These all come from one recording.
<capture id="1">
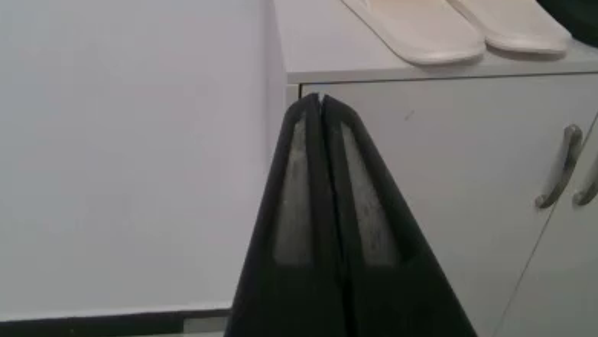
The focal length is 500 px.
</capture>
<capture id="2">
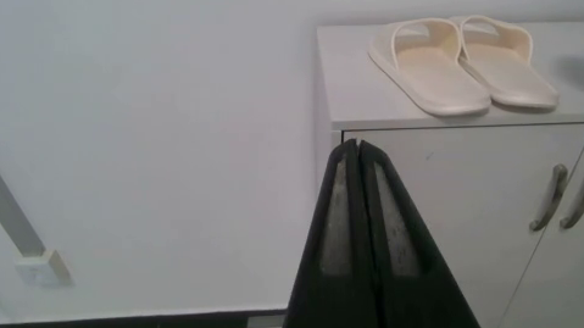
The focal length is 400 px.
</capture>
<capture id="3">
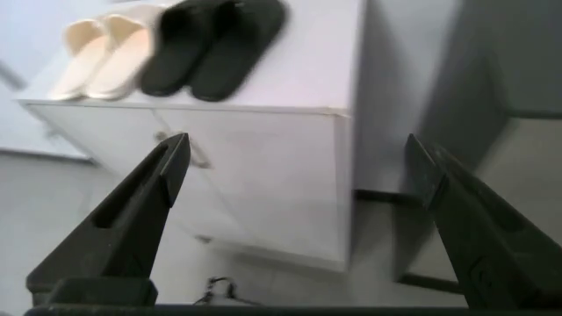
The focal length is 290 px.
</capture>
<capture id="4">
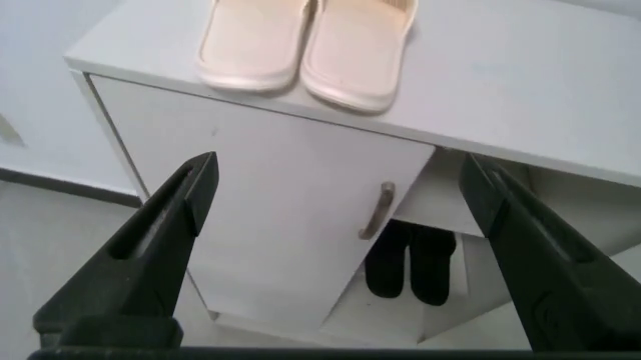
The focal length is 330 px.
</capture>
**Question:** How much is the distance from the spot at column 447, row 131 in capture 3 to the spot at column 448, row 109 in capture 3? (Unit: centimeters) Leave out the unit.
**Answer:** 3

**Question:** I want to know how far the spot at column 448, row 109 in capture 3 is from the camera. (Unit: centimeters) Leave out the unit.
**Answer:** 45

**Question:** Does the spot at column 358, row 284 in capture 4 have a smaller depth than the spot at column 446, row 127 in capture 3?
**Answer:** No

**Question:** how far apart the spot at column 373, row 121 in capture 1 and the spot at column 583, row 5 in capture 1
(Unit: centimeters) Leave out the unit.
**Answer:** 19

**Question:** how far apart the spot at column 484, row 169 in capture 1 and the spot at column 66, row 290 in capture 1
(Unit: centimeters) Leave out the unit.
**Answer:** 69

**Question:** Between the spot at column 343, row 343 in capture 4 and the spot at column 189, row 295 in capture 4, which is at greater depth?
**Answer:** spot at column 189, row 295 in capture 4

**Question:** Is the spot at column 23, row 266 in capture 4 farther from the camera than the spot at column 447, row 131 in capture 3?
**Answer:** Yes

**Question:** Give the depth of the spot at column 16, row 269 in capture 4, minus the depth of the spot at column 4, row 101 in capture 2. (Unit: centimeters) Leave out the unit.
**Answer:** 21

